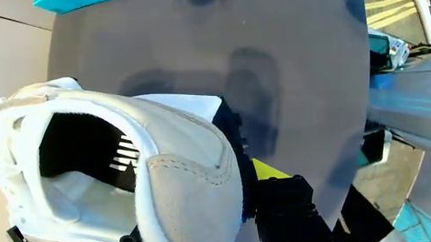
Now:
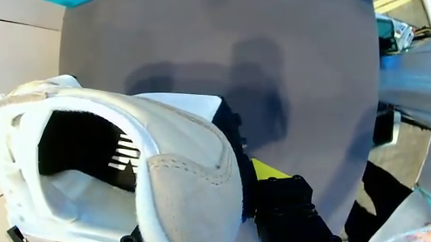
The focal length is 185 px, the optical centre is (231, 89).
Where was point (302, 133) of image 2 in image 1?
[281, 157]
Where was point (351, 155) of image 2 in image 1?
[333, 179]
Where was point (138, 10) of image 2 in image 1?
[122, 23]
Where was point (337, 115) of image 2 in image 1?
[319, 139]
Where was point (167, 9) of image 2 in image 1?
[149, 23]
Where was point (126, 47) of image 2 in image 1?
[109, 59]
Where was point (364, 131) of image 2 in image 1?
[348, 156]
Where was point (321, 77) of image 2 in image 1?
[304, 100]
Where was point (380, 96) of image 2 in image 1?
[370, 114]
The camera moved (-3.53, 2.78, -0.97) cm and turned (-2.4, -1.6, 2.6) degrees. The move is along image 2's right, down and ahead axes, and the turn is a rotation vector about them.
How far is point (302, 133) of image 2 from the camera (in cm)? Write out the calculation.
Same point in image 1: (281, 157)
Lens distortion: too large to triangulate
Depth ≈ 38.6 cm
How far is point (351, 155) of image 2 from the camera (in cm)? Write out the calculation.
Same point in image 1: (333, 179)
Lens distortion: too large to triangulate
Depth ≈ 38.1 cm
